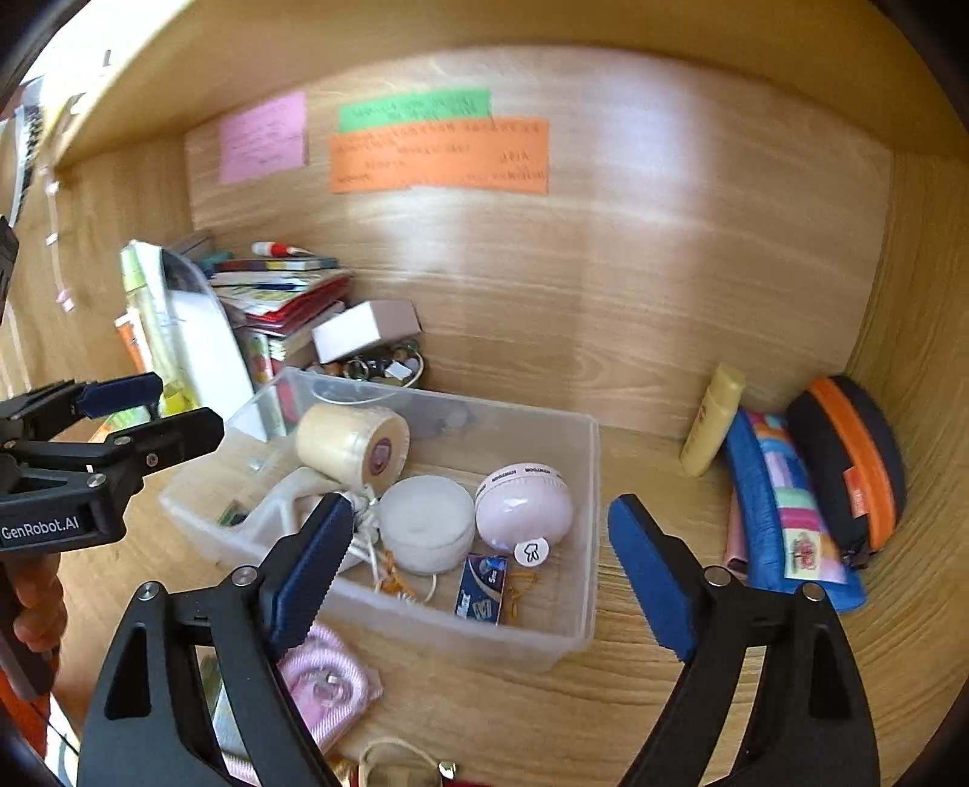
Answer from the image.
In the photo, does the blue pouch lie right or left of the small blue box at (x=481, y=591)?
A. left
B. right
B
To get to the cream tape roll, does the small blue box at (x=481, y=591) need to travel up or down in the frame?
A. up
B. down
A
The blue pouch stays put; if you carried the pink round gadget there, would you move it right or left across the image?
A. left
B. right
B
